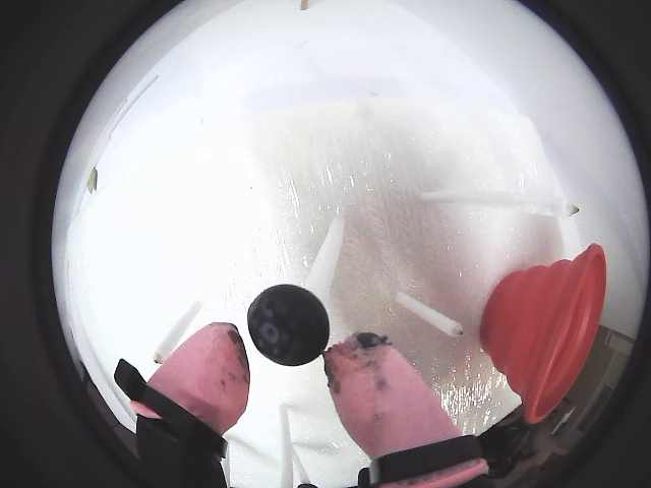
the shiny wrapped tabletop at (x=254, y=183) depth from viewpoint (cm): 16
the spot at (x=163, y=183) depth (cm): 16
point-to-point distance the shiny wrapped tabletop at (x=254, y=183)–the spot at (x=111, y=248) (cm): 7
